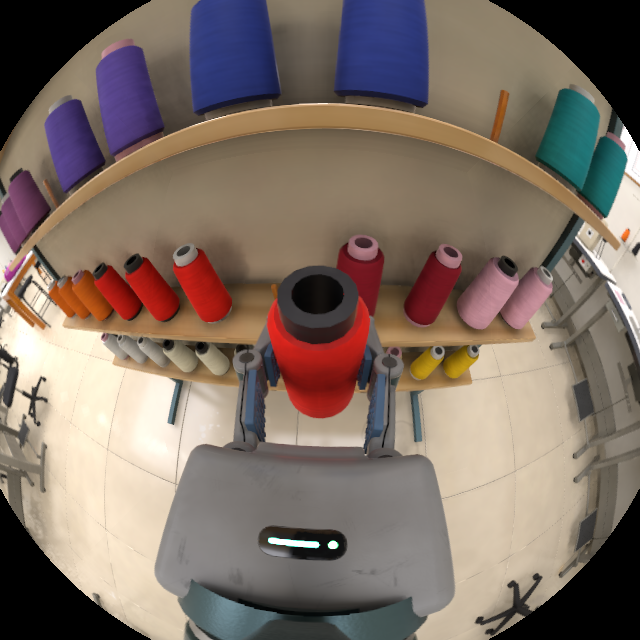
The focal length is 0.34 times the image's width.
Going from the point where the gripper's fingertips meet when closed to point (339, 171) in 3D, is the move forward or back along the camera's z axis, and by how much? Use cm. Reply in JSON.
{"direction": "forward", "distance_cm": 6.4}

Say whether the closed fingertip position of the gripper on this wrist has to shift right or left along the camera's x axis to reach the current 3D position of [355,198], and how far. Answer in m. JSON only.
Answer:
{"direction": "right", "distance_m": 0.042}

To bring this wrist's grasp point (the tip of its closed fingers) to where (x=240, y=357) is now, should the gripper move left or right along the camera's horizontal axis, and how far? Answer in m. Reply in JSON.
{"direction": "left", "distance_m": 0.039}

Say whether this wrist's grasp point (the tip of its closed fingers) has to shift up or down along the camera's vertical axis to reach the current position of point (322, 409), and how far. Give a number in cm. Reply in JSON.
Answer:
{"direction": "down", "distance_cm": 4.7}

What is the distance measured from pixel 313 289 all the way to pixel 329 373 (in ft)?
0.121

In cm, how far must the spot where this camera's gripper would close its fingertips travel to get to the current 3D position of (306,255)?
20.1

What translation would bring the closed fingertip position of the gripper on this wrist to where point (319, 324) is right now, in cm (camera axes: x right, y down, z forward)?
(0.0, -1.2, -6.3)

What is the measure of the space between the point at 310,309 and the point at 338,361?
3.6 cm

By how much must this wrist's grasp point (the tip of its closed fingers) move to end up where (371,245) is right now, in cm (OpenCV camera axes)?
(5.6, -9.3, 8.5)

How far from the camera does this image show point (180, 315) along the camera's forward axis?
31.9 cm

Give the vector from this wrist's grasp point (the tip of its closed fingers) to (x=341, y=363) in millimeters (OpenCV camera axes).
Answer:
(9, 4, -51)

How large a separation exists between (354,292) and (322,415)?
110 millimetres

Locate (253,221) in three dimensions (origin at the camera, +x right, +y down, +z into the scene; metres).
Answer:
(-0.087, -0.129, 0.256)

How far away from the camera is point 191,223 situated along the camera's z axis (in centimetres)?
24.9

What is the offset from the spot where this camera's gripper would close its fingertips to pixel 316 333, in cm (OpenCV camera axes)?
(-0.1, -0.8, -6.0)

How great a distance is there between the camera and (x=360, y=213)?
244mm

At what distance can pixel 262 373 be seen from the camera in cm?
10.4

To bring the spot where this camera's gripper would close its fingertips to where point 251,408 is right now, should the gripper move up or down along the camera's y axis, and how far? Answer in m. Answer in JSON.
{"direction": "down", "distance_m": 0.021}

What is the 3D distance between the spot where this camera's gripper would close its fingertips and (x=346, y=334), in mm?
54

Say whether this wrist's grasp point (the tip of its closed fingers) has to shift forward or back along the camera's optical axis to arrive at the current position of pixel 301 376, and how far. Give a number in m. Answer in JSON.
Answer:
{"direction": "back", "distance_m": 0.042}
